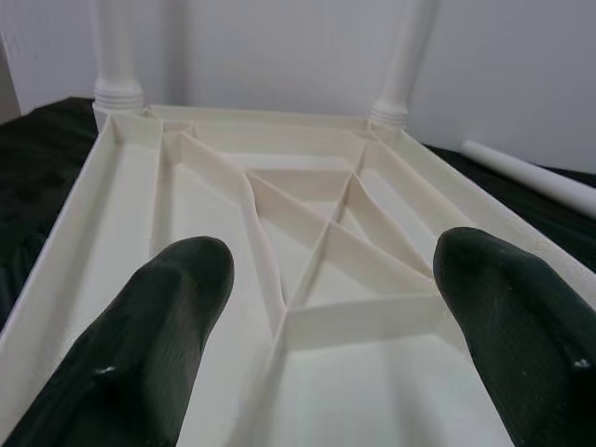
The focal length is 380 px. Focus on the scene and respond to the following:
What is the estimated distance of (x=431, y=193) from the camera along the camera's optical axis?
0.353 metres

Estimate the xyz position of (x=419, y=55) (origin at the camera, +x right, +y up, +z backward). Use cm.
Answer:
(14.4, 20.9, -45.3)

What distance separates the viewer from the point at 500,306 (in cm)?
7.3

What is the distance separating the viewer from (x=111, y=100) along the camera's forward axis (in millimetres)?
354

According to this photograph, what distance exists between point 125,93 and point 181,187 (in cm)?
13.0

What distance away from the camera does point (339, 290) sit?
23.3 centimetres

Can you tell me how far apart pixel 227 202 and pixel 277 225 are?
1.91 inches

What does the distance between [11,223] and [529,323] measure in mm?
295

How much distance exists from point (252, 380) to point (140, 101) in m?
0.315

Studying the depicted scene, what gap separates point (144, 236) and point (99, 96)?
0.666 ft

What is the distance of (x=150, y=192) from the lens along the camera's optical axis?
0.281 metres

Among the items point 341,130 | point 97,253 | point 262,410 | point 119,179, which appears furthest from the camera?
point 341,130

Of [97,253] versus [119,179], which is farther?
[119,179]

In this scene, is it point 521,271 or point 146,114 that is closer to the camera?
point 521,271

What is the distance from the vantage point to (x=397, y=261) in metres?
0.236

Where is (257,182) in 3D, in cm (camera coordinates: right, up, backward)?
(-3.4, 3.3, -29.0)

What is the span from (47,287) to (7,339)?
35 millimetres

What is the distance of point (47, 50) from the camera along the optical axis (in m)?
0.457

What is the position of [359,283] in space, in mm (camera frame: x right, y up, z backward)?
(38, -37, -243)

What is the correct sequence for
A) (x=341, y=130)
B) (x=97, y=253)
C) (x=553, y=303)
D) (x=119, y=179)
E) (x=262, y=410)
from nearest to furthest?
(x=553, y=303) < (x=262, y=410) < (x=97, y=253) < (x=119, y=179) < (x=341, y=130)

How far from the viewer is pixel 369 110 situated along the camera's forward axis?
49.0 centimetres

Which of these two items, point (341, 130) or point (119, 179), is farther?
point (341, 130)

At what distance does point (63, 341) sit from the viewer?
0.533ft
